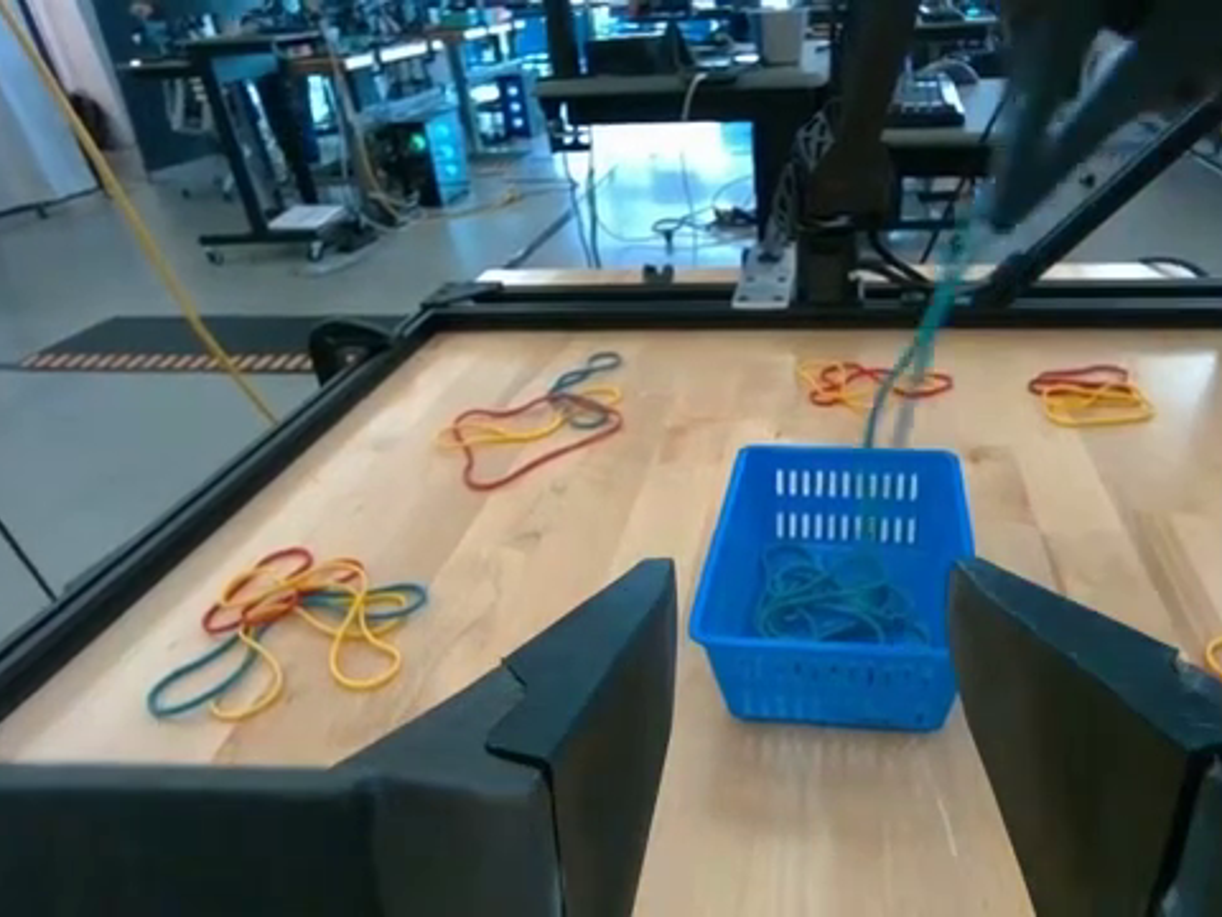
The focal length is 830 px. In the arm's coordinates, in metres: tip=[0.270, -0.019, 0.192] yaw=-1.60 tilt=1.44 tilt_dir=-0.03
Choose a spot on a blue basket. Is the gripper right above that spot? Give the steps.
Blue basket: pixel (818, 497)
Where the gripper would land: below the picture
Offset right in the picture ≈ 0.026 m
Offset up in the picture ≈ 0.295 m
Picture right, in the arm's axes = (cos(yaw), sin(yaw)) = (cos(-1.60), sin(-1.60)) = (-0.029, -1.000)
Picture up, in the arm's axes = (-sin(yaw), cos(yaw)) = (1.000, -0.029)
Move = offset right * picture right + offset up * picture up = 0.026 * (-0.029, -1.000) + 0.295 * (1.000, -0.029) = (0.294, -0.035) m
New position = tip + move = (0.270, -0.019) + (0.294, -0.035) = (0.564, -0.054) m
Length of the move = sqrt(0.294^2 + (-0.035)^2) = 0.296 m
Lined up (within 0.02 m)? 0.296 >= 0.02, so no
